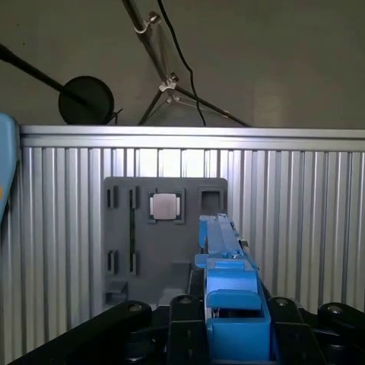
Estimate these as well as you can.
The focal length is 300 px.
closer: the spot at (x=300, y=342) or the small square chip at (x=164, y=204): The spot at (x=300, y=342)
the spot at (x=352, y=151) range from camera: 50 cm
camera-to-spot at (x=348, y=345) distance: 10 cm
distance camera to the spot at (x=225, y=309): 11 cm
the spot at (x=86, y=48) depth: 130 cm
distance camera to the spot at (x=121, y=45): 129 cm
